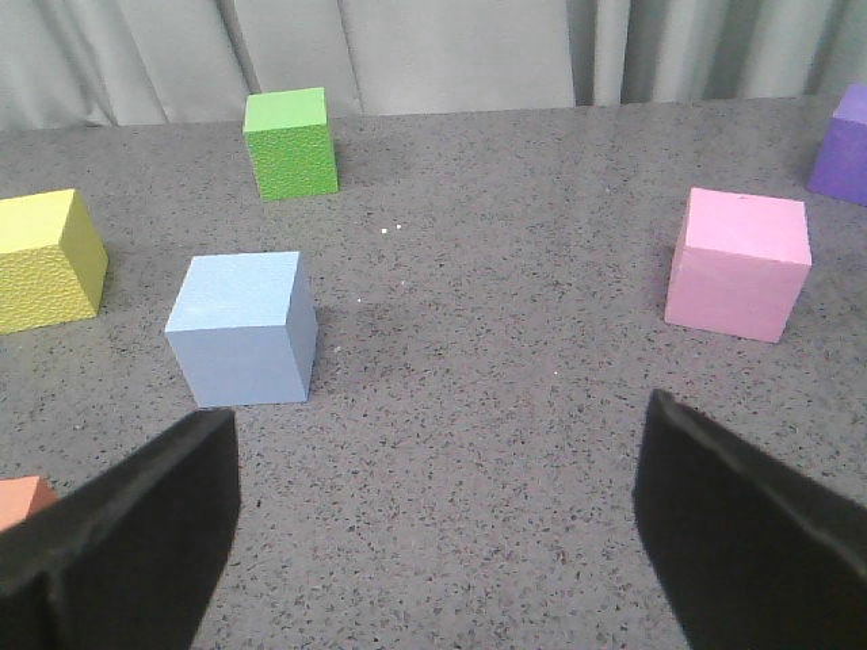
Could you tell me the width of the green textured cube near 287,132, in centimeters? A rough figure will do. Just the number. 6
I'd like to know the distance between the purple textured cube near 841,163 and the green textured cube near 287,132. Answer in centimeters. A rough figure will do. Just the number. 40
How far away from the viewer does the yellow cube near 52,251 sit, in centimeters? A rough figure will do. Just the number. 40
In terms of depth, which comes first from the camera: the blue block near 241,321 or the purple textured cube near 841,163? blue block
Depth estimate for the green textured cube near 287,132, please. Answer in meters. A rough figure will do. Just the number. 0.49
